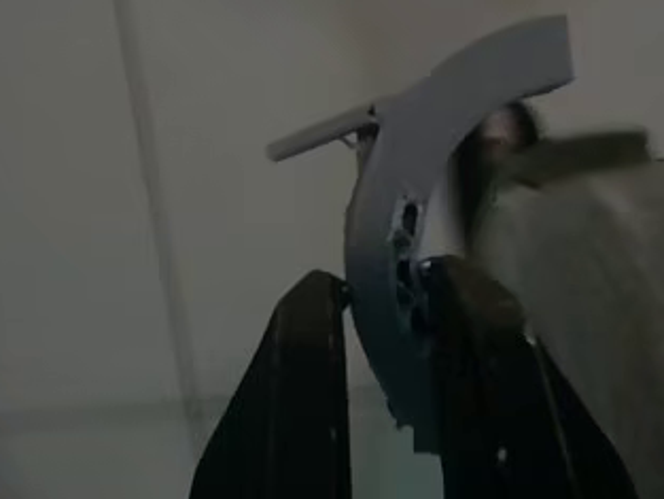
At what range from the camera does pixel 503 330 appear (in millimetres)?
92

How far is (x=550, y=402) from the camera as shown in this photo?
0.276 feet

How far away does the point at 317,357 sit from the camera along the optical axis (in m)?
0.091

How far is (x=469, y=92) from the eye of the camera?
0.117 meters

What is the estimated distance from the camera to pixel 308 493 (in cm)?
7.6

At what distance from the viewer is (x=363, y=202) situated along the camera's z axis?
0.368 ft

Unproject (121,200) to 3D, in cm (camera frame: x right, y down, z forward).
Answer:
(-16.3, -3.9, 66.5)

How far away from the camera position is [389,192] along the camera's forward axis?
0.112 meters

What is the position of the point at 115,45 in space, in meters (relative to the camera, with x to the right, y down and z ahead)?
(-0.160, -0.150, 0.621)

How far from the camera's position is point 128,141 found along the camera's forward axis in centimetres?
64.7

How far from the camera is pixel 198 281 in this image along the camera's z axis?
2.231ft
